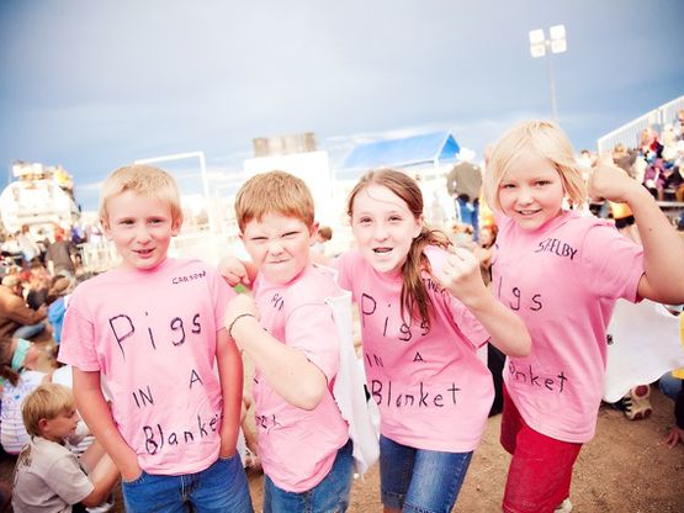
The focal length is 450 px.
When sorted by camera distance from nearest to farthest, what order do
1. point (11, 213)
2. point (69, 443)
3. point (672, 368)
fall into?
1. point (672, 368)
2. point (69, 443)
3. point (11, 213)

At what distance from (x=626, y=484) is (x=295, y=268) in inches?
111

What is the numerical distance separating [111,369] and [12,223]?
2645 centimetres

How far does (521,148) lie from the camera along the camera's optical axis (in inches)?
71.6

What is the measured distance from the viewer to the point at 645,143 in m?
12.8

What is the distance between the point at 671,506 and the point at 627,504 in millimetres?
239

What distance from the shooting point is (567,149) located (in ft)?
5.97

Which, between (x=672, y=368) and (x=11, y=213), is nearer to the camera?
(x=672, y=368)

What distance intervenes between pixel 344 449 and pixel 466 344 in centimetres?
63

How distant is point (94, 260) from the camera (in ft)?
56.5

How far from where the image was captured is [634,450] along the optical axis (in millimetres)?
3267

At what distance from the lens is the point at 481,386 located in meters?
1.83

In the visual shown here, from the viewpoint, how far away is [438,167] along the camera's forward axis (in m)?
17.2

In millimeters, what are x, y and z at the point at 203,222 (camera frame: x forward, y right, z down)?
(14622, -4435, -1090)

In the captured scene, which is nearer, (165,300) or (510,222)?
(165,300)

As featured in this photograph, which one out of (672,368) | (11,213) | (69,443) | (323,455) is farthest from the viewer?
(11,213)

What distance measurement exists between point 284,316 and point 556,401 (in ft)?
3.98

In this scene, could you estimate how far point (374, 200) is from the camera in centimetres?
177

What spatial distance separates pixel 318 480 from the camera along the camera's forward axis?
1625 mm

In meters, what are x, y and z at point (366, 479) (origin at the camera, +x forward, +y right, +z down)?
(3.39, 0.19, 1.68)

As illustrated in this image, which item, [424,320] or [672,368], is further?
[672,368]

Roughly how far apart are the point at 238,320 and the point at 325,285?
1.16 ft

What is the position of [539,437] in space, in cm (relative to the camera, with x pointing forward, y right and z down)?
(188, 83, 76)
